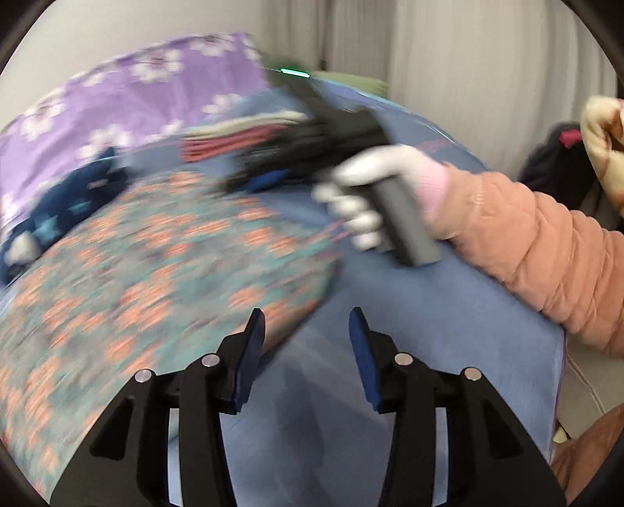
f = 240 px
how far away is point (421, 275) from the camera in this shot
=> Depth: 0.182 meters.
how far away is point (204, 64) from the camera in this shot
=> Depth: 0.802 meters.
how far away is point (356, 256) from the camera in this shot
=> Depth: 0.195 meters.
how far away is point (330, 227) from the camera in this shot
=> Depth: 0.220 meters.
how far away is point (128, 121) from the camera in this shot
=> Depth: 0.654 meters.
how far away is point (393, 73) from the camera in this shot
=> Depth: 0.813 meters.
